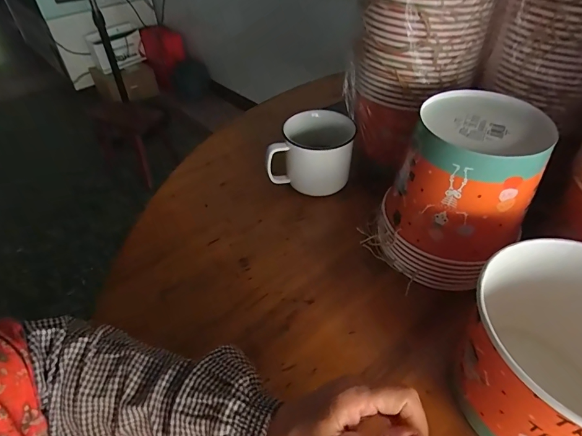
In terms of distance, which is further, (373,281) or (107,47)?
(107,47)

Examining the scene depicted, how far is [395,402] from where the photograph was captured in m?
0.251

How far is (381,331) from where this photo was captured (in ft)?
1.347

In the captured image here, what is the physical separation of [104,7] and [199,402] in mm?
2573

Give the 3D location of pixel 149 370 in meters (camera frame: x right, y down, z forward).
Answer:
(-0.119, 0.127, 0.310)

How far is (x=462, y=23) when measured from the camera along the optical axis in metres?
0.417

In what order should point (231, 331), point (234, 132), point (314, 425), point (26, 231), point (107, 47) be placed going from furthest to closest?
point (107, 47) > point (26, 231) > point (234, 132) > point (231, 331) > point (314, 425)

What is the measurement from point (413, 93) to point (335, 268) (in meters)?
0.248

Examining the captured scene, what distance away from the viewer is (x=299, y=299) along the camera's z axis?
0.442 metres

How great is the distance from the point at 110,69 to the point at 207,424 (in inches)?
97.28

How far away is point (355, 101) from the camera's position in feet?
1.805

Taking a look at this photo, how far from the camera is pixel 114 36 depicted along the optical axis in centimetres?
221.1

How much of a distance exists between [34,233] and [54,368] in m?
1.615

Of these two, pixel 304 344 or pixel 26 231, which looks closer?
pixel 304 344

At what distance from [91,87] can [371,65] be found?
2.448 m

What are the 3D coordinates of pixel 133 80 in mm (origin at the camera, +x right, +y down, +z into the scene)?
(-1004, -878, 2355)

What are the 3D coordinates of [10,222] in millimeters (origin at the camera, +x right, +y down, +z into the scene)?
(-1249, 21, 1644)

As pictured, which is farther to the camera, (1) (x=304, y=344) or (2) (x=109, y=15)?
(2) (x=109, y=15)

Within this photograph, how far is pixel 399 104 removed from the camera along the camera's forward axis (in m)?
0.496

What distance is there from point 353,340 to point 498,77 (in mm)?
352

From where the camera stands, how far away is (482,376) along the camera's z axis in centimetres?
29.6

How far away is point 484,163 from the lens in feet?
1.114

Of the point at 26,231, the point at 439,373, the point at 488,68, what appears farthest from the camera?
the point at 26,231
